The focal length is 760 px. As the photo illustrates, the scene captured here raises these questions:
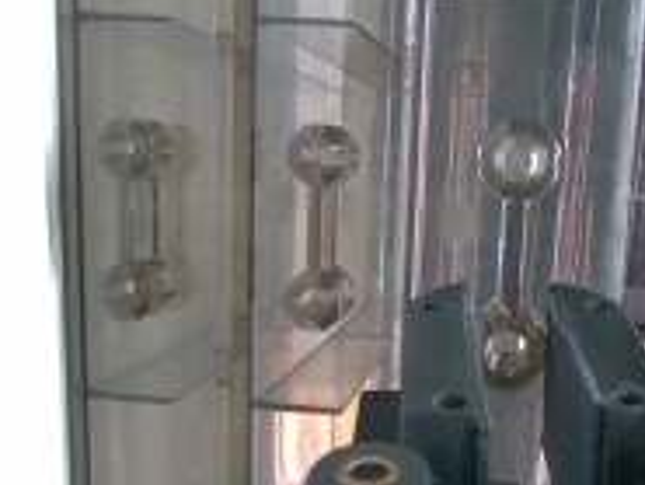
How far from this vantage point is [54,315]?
14.3cm

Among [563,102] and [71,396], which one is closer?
[563,102]

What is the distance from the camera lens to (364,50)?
117 millimetres

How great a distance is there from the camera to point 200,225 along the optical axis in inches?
5.22

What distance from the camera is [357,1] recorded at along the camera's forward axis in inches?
4.55

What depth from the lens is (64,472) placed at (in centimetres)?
15.6

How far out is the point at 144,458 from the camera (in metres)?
0.147

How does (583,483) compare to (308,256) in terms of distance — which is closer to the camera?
(583,483)

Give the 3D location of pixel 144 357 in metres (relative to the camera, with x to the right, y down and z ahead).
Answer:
(-0.031, 0.021, 0.142)

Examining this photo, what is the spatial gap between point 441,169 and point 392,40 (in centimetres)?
2.1

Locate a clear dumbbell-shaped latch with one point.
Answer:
[514,249]

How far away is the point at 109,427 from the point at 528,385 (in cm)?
8.1

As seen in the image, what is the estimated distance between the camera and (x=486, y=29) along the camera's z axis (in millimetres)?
111

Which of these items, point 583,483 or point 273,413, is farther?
point 273,413

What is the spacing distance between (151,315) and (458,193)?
5.7 centimetres

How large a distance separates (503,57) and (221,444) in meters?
0.084

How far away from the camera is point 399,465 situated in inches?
2.69

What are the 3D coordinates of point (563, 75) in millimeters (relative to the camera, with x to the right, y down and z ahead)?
(36, -25, 111)
